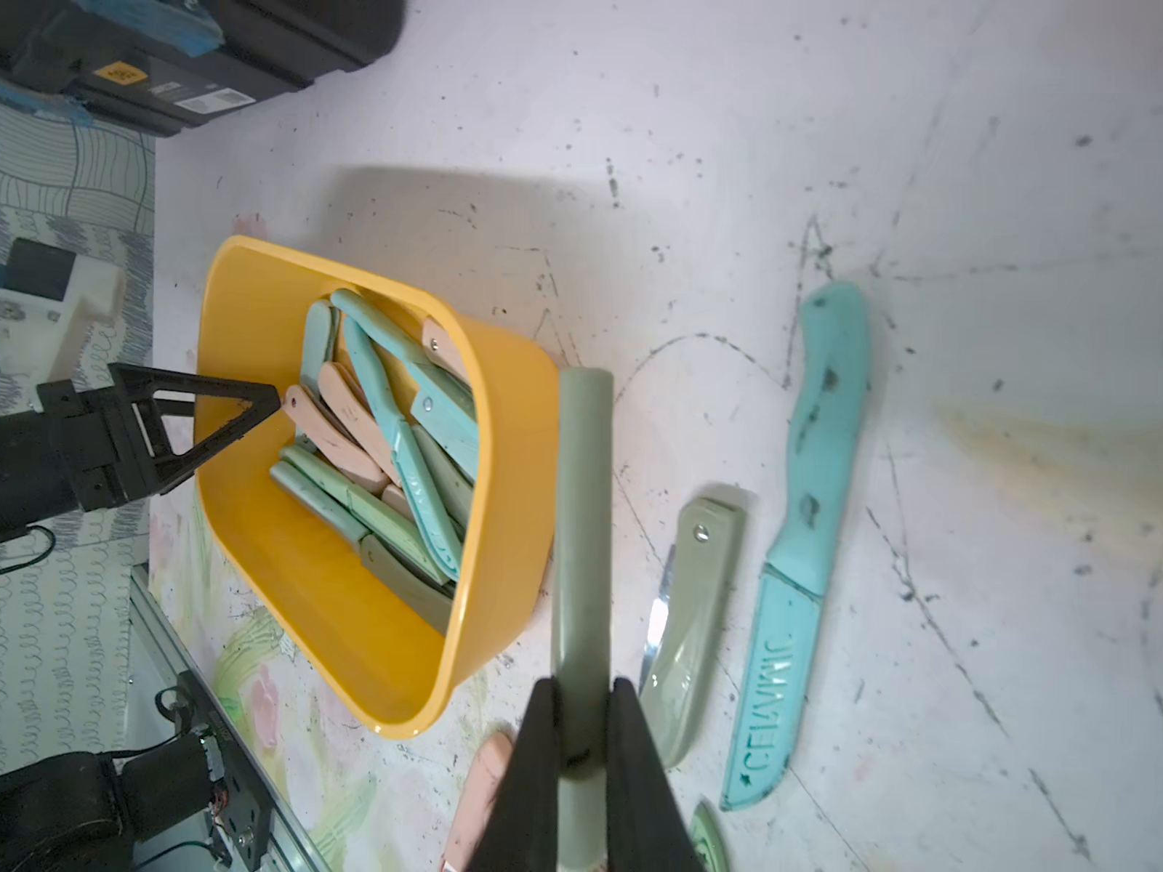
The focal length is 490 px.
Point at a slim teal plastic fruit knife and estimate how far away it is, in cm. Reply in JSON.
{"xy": [797, 570], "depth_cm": 15.2}
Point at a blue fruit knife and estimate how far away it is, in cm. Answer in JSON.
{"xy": [419, 485], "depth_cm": 24.6}
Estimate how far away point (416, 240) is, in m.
0.268
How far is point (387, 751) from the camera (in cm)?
30.6
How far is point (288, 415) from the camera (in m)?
0.328
